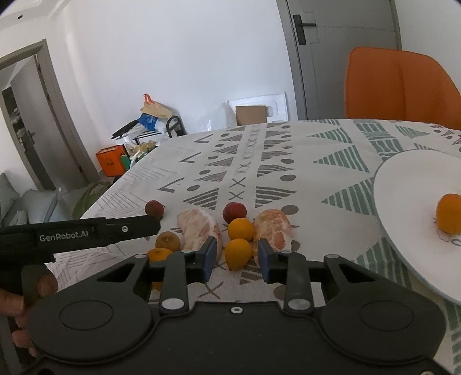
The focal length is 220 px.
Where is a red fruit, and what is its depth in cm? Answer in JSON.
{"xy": [234, 211], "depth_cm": 22.0}
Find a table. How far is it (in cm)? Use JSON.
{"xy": [302, 150], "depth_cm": 31.4}
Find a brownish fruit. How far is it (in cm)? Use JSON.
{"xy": [168, 241], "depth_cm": 20.2}
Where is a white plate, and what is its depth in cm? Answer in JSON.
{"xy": [403, 184], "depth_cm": 17.7}
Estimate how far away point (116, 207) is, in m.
0.311
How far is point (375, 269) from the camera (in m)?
0.142
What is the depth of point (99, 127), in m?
2.072
